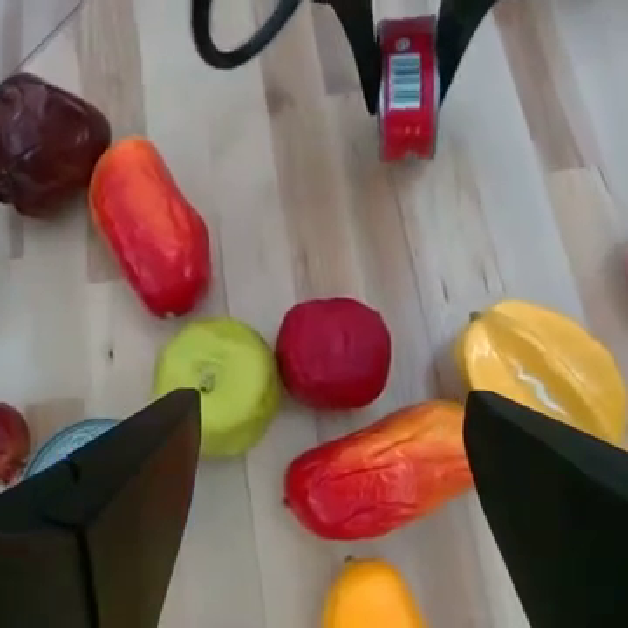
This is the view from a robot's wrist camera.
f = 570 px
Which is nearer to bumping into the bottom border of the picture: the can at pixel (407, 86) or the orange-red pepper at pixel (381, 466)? The orange-red pepper.
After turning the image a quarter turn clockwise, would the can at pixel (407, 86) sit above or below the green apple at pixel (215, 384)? Below.
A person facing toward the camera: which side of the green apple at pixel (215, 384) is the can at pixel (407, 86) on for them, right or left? Left.
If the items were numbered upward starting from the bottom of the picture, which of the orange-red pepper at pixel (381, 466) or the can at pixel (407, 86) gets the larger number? The can.
